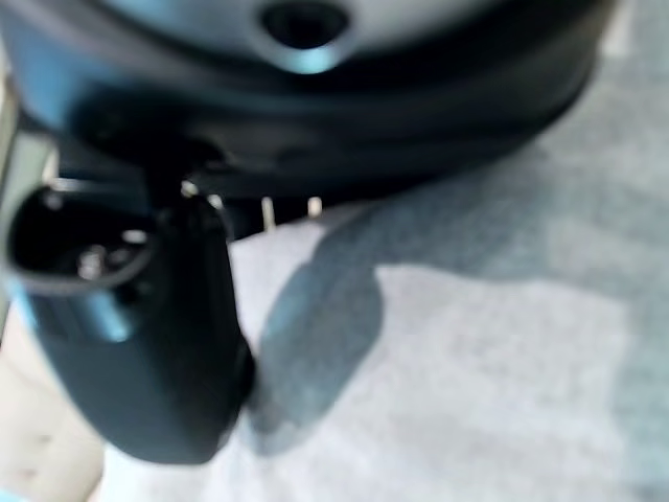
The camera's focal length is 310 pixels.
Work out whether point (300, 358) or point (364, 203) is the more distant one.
point (300, 358)
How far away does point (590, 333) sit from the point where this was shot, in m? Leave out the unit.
0.093
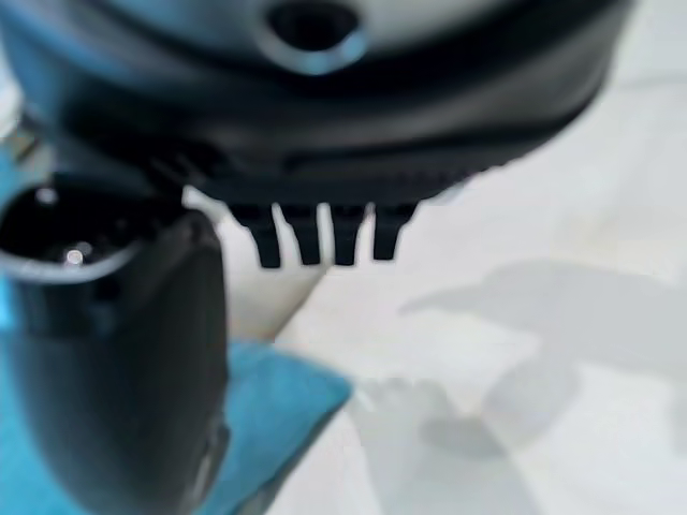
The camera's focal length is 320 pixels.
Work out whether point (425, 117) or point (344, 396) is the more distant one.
point (344, 396)
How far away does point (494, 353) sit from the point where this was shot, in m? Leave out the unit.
0.264
